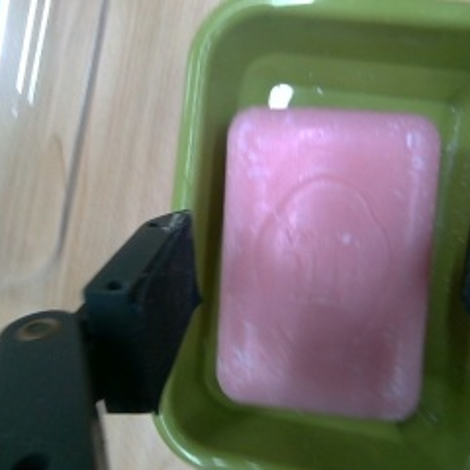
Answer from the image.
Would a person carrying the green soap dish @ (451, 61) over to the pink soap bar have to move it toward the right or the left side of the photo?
Left.
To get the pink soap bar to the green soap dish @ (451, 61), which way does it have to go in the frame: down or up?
Up.
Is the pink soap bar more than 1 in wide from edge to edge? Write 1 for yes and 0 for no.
1
